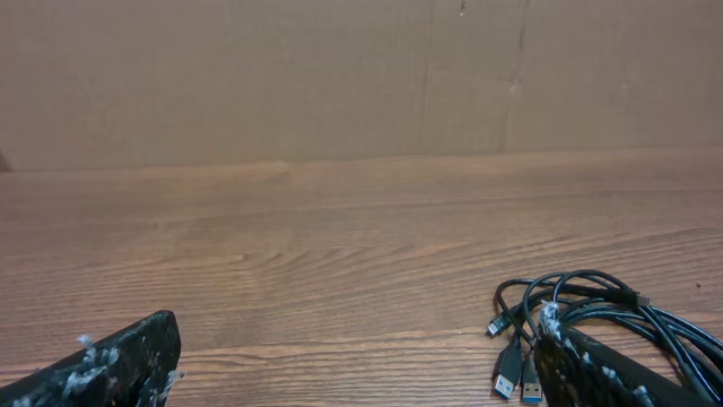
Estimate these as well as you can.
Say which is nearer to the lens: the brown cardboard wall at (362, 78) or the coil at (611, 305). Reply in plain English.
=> The brown cardboard wall at (362, 78) and the coil at (611, 305) differ in depth, and the closer of them is the coil.
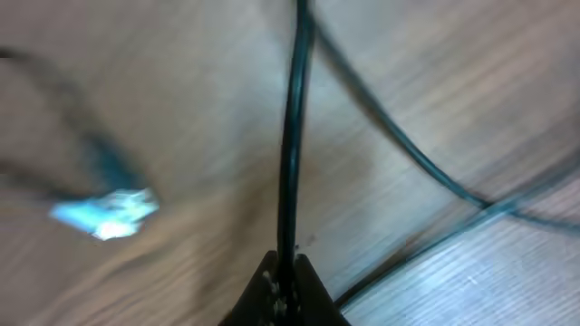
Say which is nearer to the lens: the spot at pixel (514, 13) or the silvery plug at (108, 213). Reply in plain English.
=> The spot at pixel (514, 13) and the silvery plug at (108, 213) differ in depth, and the closer of them is the spot at pixel (514, 13).
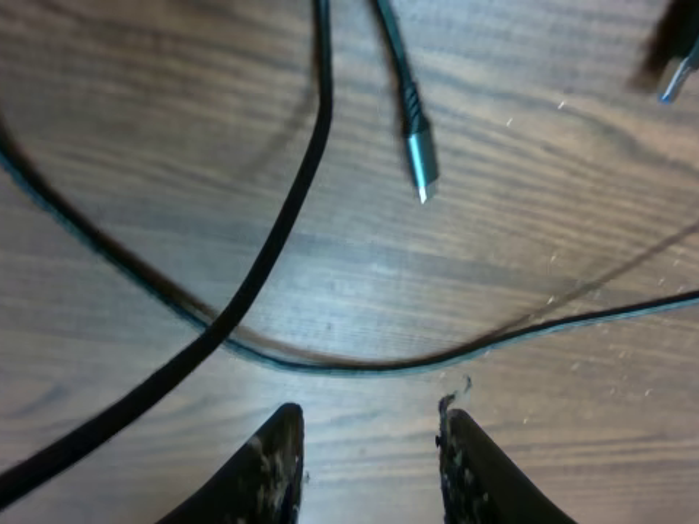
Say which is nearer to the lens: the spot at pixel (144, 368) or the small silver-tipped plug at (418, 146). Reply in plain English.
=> The spot at pixel (144, 368) and the small silver-tipped plug at (418, 146) differ in depth, and the closer of them is the small silver-tipped plug at (418, 146).
